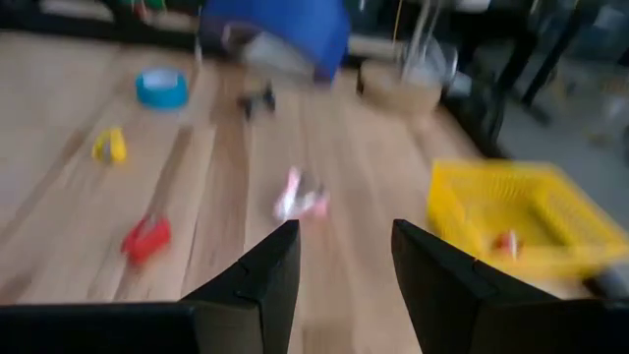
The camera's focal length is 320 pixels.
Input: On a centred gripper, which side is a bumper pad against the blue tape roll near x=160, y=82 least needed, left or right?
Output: right
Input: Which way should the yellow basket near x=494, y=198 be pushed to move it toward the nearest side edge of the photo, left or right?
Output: right
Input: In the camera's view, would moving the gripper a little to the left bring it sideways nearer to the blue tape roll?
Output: yes
